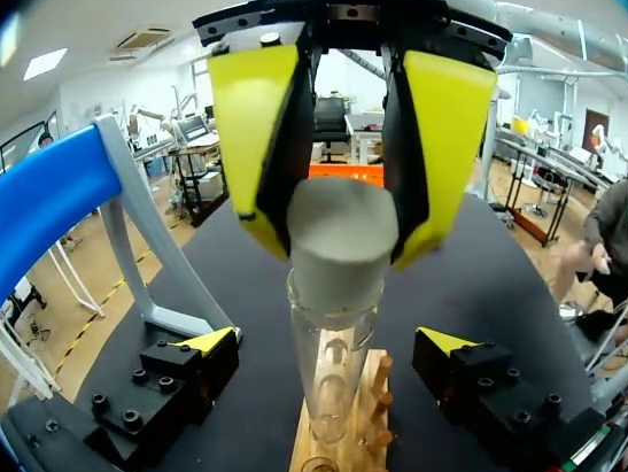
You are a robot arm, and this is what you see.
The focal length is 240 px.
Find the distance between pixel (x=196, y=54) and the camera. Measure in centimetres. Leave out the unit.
393.0
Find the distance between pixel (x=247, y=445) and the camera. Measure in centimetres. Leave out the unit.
15.8
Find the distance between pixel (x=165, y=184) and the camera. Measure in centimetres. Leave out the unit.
347.0
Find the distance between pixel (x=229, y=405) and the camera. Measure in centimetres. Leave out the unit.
19.3
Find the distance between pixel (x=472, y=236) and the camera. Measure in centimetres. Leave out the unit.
41.3
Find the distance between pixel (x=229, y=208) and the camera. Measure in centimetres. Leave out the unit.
57.4
